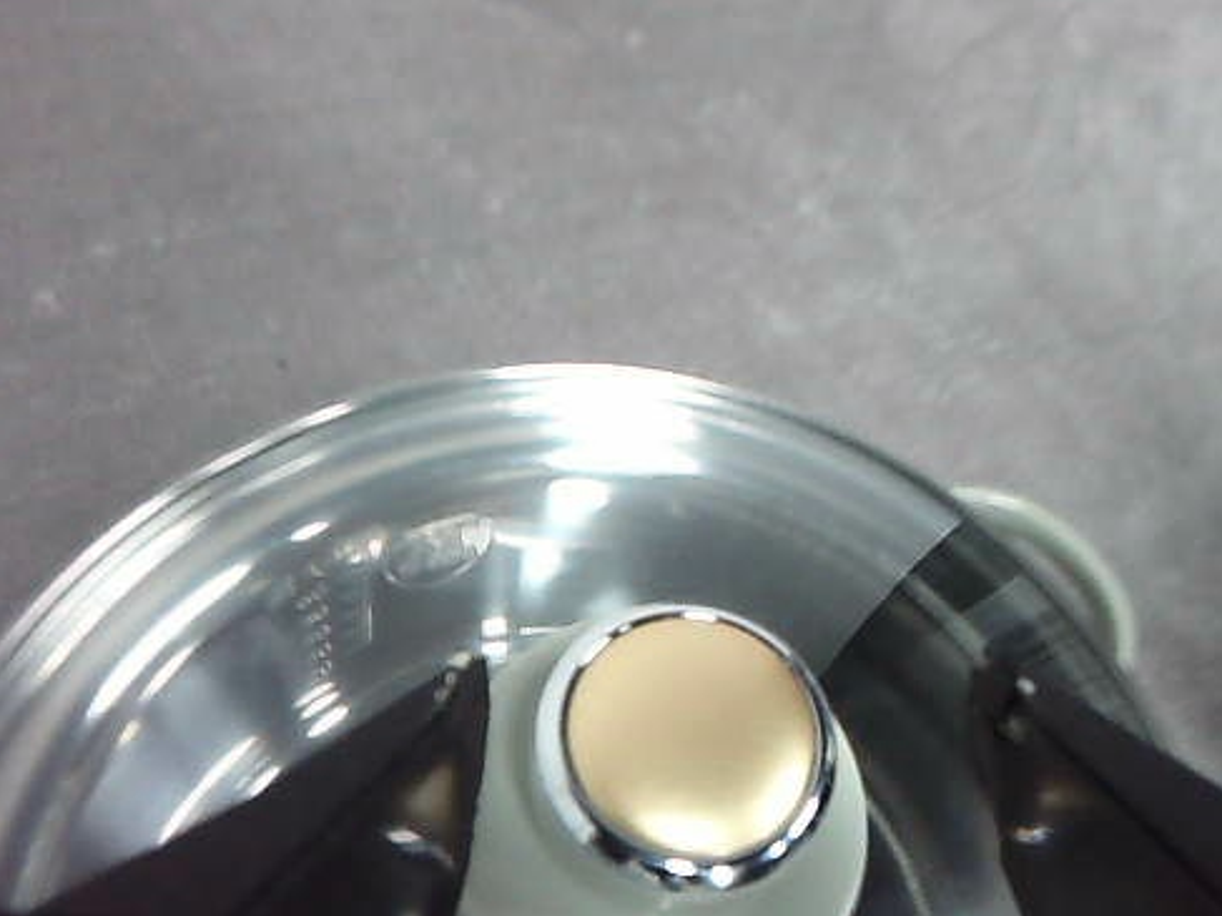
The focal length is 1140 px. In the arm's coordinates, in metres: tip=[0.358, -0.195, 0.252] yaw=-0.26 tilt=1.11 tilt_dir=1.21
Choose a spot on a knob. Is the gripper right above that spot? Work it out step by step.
Knob: pixel (693, 741)
Going straight down, the gripper lands at: (679, 825)
Gap right in the image ≈ 0.002 m
Gap up in the image ≈ 0.013 m
Image right, in the arm's axes = (cos(yaw), sin(yaw)) = (cos(-0.26), sin(-0.26)) = (0.966, -0.257)
Image up, in the arm's axes = (-sin(yaw), cos(yaw)) = (0.257, 0.966)
Move = gap right × image right + gap up × image up = 0.002 × (0.966, -0.257) + 0.013 × (0.257, 0.966) = (0.005, 0.012) m
Target = tip + move = (0.358, -0.195) + (0.005, 0.012) = (0.363, -0.183) m
Distance to move = √(0.005² + 0.012²) = 0.013 m
Lined up (within 0.02 m)? 0.013 < 0.02, so yes
